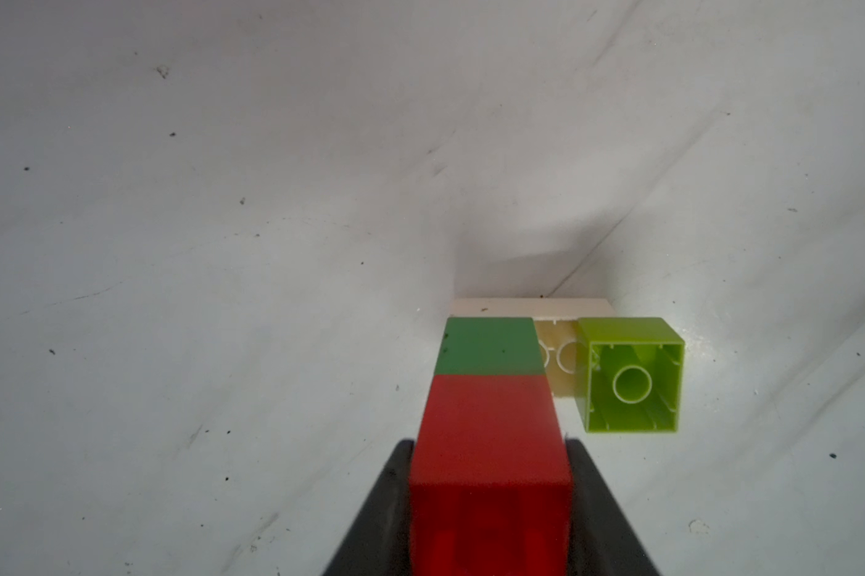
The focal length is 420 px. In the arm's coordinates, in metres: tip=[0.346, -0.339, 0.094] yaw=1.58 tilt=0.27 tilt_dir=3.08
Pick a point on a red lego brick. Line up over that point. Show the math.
Red lego brick: at (492, 474)
Going straight down, the gripper lands at: (493, 465)
Error right in the image ≈ -0.001 m
Error up in the image ≈ 0.009 m (measured in the arm's xy plane; from this camera angle, the point appears below the landing spot)
Image right, in the arm's axes = (cos(yaw), sin(yaw)) = (cos(1.58), sin(1.58)) = (-0.009, 1.000)
Image up, in the arm's axes = (-sin(yaw), cos(yaw)) = (-1.000, -0.009)
Move = error right × image right + error up × image up = -0.001 × (-0.009, 1.000) + 0.009 × (-1.000, -0.009) = (-0.009, -0.001) m
Target = tip + move = (0.346, -0.339) + (-0.009, -0.001) = (0.337, -0.340) m
Length of the move = √((-0.009)² + (-0.001)²) = 0.009 m
Lined up already (within 0.02 m)? 0.009 < 0.02, so yes
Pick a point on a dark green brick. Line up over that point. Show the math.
Dark green brick: at (483, 345)
Going straight down, the gripper lands at: (493, 465)
Error right in the image ≈ -0.003 m
Error up in the image ≈ 0.009 m
Image right, in the arm's axes = (cos(yaw), sin(yaw)) = (cos(1.58), sin(1.58)) = (-0.009, 1.000)
Image up, in the arm's axes = (-sin(yaw), cos(yaw)) = (-1.000, -0.009)
Move = error right × image right + error up × image up = -0.003 × (-0.009, 1.000) + 0.009 × (-1.000, -0.009) = (-0.009, -0.003) m
Target = tip + move = (0.346, -0.339) + (-0.009, -0.003) = (0.337, -0.342) m
Length of the move = √((-0.009)² + (-0.003)²) = 0.009 m
Lined up already (within 0.02 m)? 0.009 < 0.02, so yes
